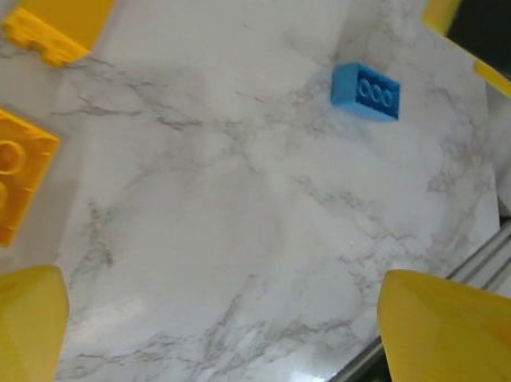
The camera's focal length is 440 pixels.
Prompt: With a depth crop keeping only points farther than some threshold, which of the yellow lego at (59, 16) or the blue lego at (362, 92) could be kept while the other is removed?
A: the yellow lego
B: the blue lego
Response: B

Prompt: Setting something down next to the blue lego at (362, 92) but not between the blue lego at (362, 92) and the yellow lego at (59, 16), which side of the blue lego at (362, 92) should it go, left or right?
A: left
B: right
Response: B

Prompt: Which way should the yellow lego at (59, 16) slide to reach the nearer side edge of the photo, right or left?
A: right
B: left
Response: B

